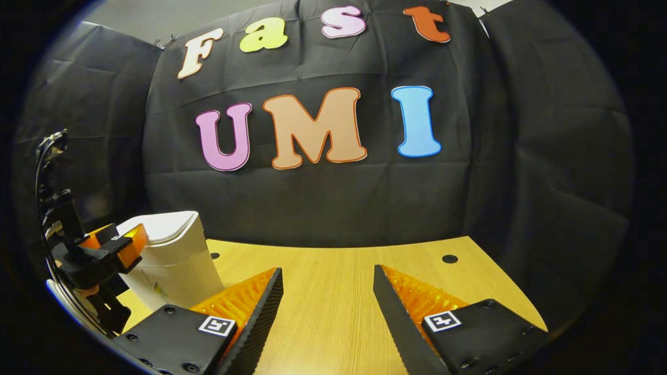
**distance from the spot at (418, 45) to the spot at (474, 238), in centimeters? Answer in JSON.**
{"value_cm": 88.7}

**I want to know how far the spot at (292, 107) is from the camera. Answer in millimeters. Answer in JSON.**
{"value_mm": 703}

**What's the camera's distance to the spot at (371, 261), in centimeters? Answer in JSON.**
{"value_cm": 58.1}

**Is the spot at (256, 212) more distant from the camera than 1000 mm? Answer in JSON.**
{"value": false}

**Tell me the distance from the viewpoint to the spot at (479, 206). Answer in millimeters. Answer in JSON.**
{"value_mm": 673}

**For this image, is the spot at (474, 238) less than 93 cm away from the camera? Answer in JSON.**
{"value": true}

